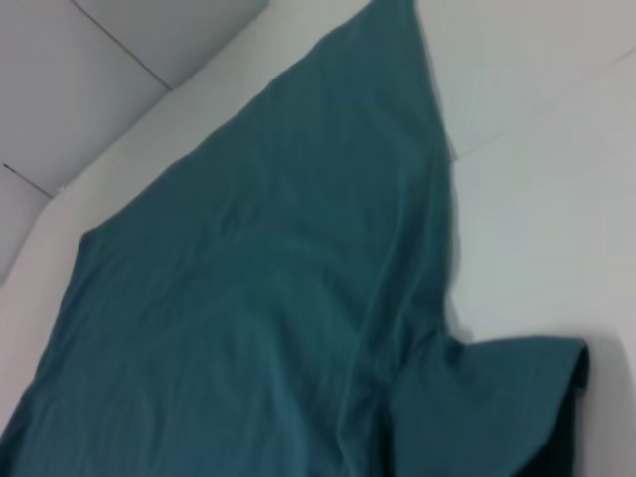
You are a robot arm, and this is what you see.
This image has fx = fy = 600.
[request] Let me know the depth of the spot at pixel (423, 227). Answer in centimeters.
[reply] 34.2 cm
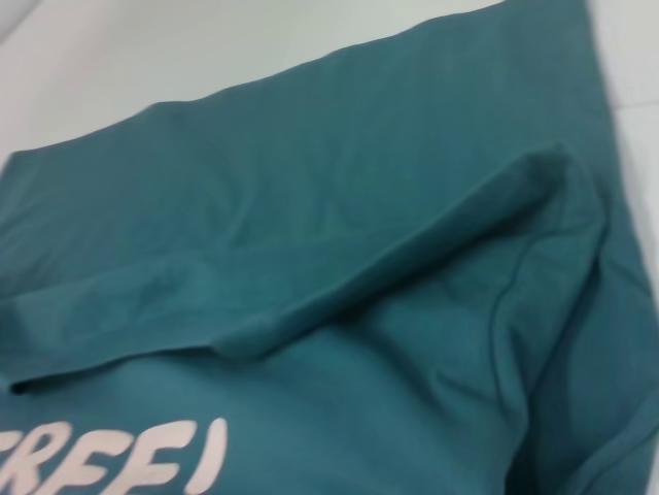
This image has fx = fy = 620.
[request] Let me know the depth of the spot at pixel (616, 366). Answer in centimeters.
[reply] 23.1 cm
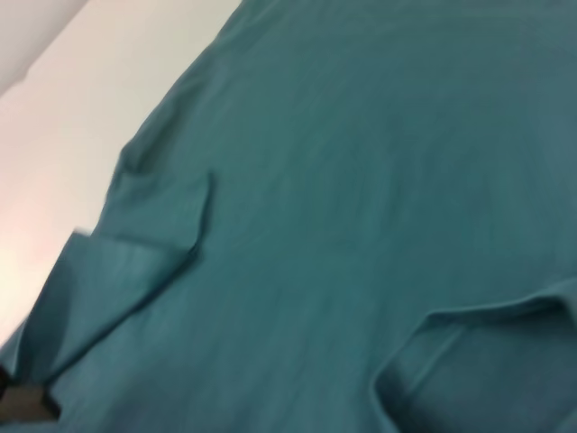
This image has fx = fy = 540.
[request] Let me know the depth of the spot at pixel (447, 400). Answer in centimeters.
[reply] 24.9 cm
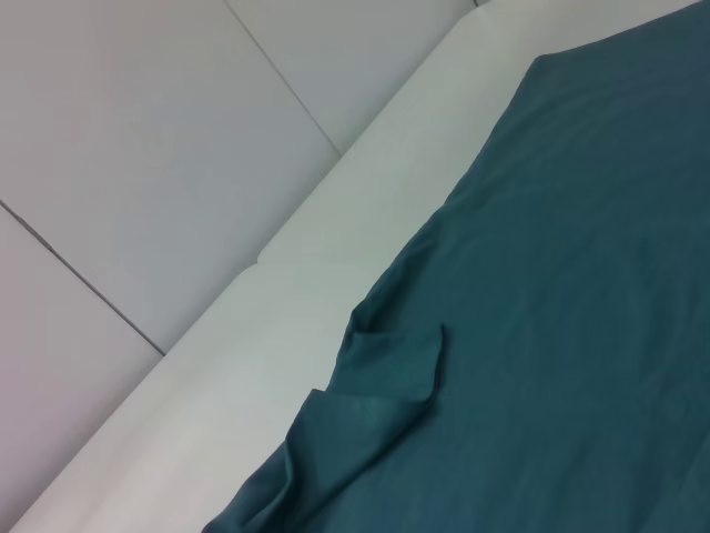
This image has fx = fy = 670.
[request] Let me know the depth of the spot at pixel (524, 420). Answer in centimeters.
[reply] 37.4 cm
